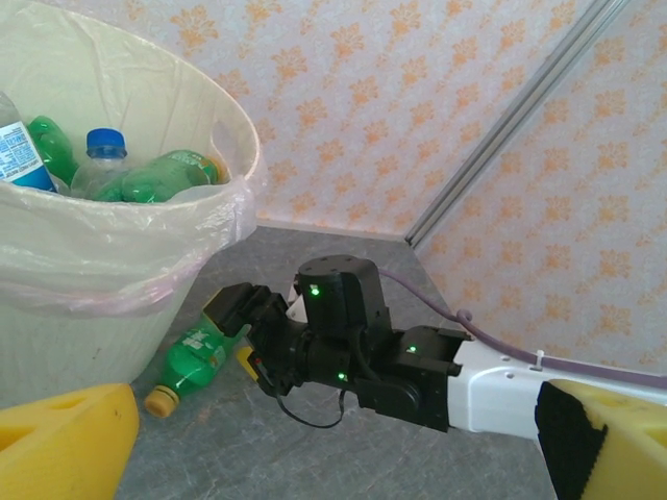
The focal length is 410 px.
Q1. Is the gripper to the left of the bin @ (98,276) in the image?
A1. No

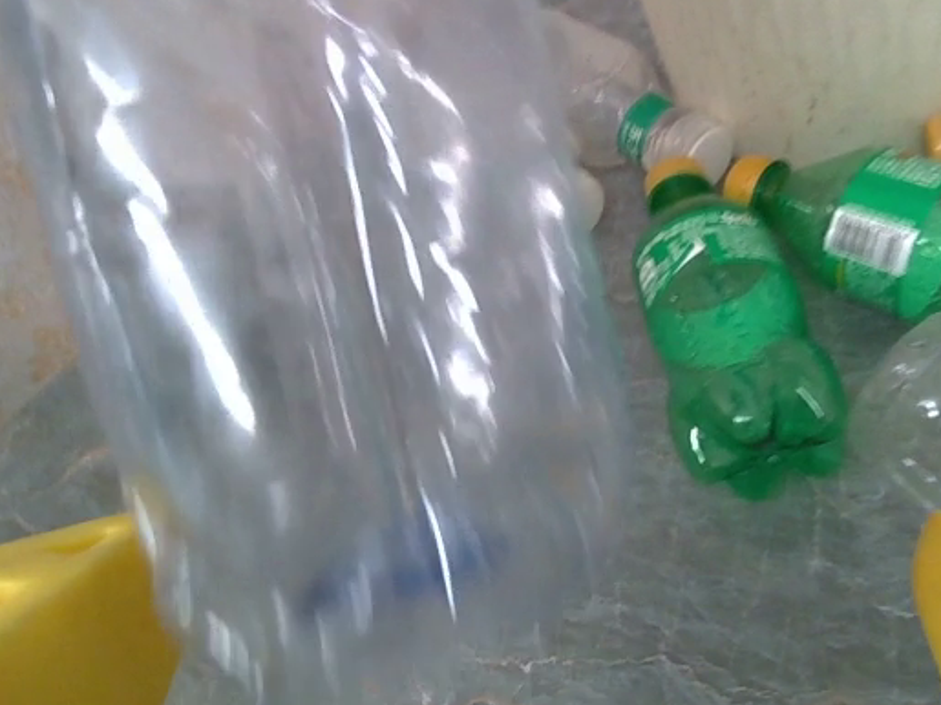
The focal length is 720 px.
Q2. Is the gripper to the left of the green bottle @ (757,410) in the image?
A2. Yes

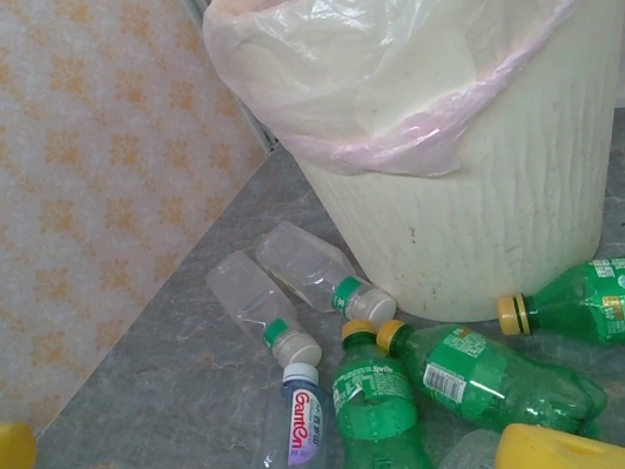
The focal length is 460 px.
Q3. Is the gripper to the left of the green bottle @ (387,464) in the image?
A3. Yes

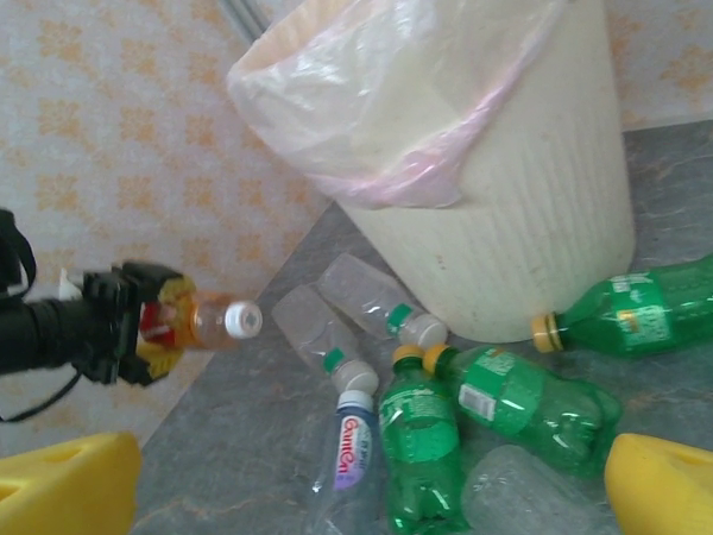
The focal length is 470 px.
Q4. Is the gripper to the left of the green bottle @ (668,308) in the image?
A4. Yes

